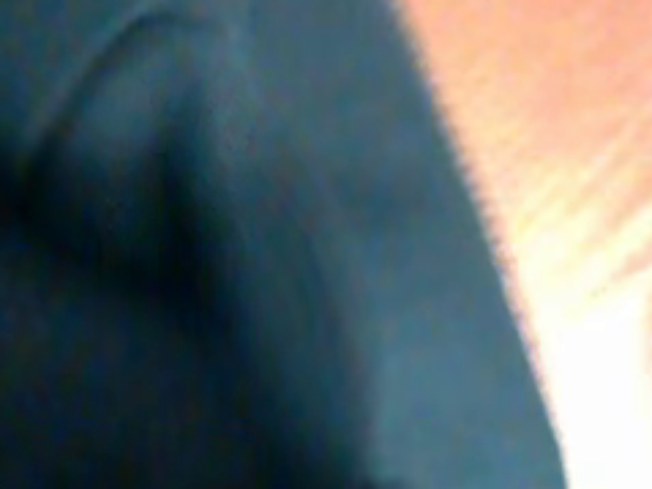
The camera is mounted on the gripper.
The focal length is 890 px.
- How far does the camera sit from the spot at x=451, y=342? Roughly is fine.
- Approx. 23 cm.
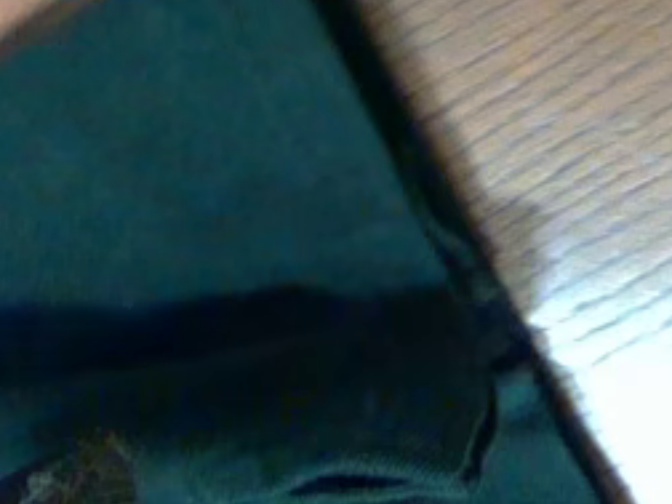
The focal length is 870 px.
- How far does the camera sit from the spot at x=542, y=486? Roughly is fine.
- Approx. 18 cm.
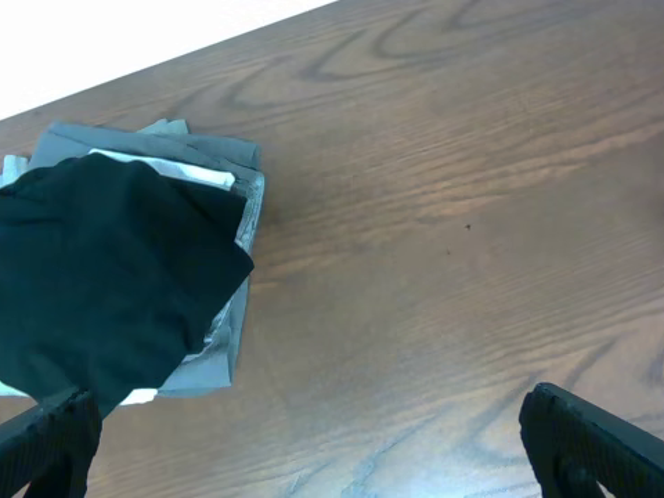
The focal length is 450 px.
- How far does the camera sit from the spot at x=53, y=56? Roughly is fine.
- Approx. 53 cm.
